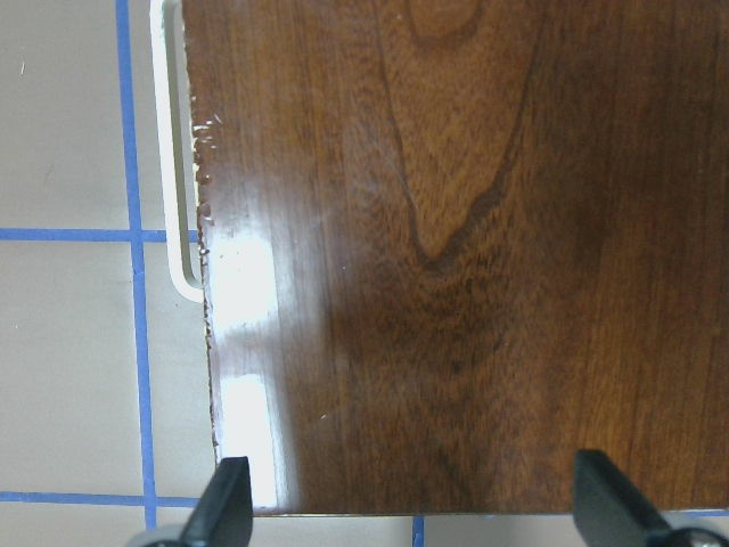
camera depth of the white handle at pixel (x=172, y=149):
11 in
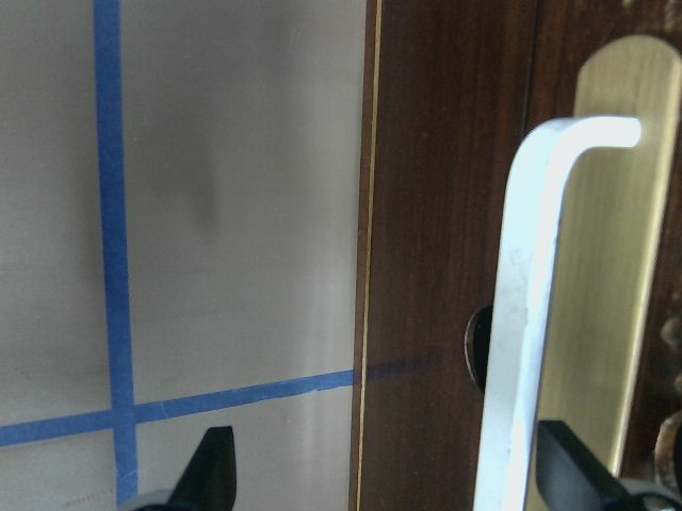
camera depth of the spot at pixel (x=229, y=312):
10 in
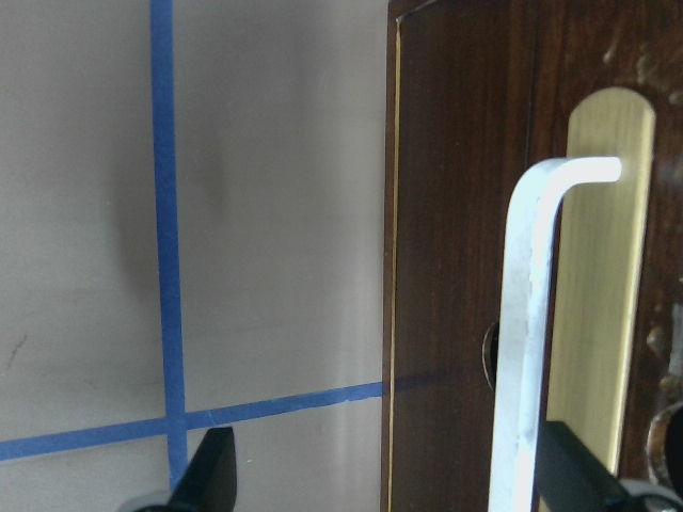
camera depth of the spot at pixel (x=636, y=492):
6 in
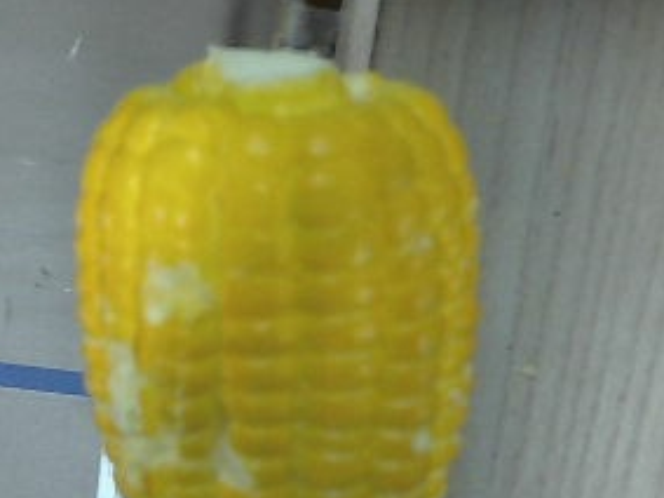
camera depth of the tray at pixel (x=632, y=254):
13 in
